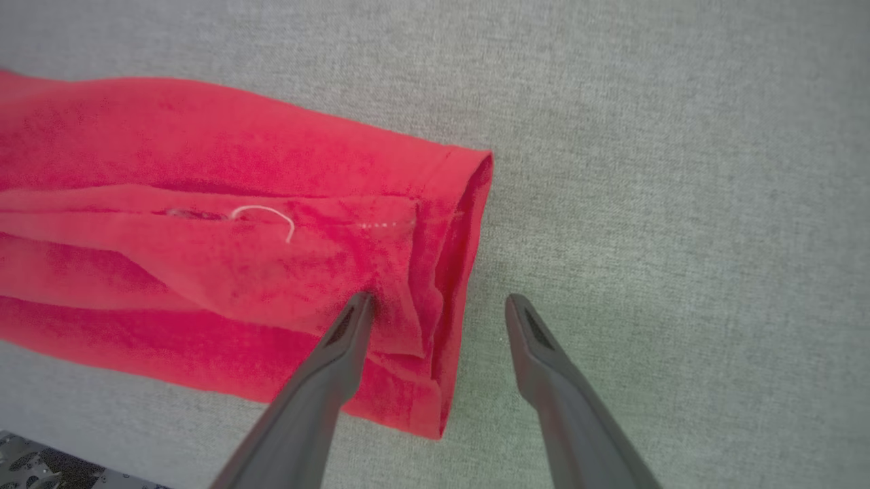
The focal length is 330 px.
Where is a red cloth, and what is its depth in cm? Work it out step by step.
Pixel: (137, 140)
Edge pixels: (194, 387), (255, 95)
Size in the image = sqrt((255 - 194)^2 + (387 - 95)^2) = 298 px
Physical size ≈ 11.7 cm
Depth = focal length * physical size / size in the image = 330 * 11.7 / 298 = 13.0 cm
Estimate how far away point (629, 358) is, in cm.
12.5
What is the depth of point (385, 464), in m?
0.134
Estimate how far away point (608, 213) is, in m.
0.128
